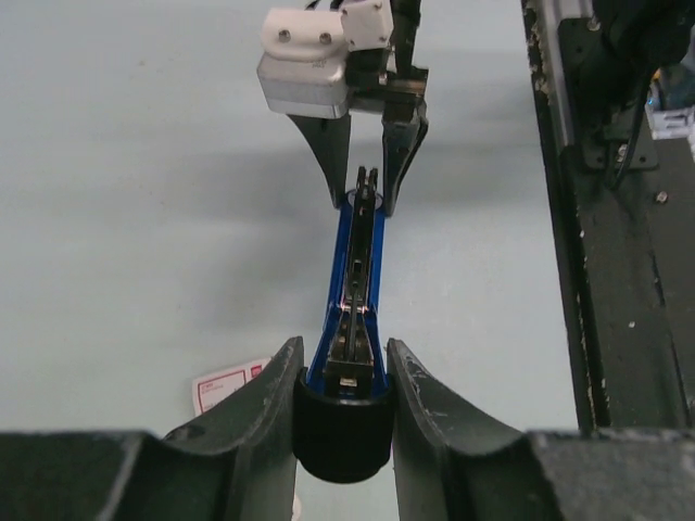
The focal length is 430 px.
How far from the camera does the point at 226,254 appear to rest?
41.3cm

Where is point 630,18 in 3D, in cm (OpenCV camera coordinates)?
(21.9, -19.2, 32.9)

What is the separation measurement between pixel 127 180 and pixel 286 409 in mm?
444

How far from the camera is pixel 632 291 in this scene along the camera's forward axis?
0.368 metres

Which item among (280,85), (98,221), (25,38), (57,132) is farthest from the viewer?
(25,38)

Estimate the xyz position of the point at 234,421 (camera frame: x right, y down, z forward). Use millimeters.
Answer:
(-21, 29, 77)

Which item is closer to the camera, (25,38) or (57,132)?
(57,132)

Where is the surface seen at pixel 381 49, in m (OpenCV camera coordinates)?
(0.014, -0.097, 0.191)

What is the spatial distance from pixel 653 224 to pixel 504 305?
158mm

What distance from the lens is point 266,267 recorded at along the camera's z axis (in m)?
0.405

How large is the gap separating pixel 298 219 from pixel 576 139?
0.284 metres

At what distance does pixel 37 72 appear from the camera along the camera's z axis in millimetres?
508

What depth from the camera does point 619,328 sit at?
36.0cm

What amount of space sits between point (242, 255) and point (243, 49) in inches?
10.04

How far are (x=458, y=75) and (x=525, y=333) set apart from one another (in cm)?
27.9

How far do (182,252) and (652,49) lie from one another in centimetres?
44.3

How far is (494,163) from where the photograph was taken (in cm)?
42.0

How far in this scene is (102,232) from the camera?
17.01 inches

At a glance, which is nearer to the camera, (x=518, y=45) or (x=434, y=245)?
(x=434, y=245)

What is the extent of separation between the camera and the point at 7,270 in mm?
427

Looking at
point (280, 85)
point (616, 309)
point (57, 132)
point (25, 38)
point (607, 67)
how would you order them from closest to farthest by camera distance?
point (280, 85), point (616, 309), point (607, 67), point (57, 132), point (25, 38)

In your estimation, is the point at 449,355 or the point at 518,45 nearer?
the point at 449,355

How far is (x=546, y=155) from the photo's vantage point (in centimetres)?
42.3
